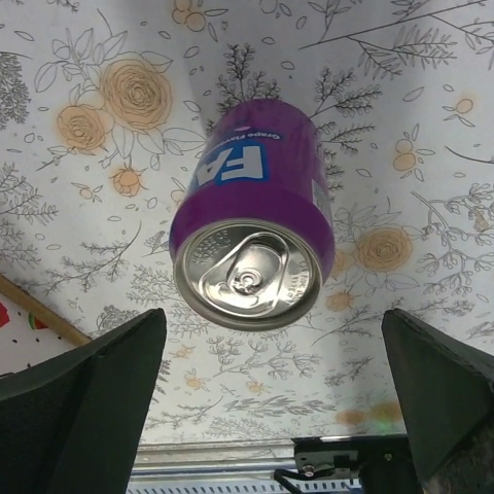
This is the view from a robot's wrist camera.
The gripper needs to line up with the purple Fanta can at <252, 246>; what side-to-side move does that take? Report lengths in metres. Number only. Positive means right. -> -0.007
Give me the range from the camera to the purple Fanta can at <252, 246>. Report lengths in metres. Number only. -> 0.137
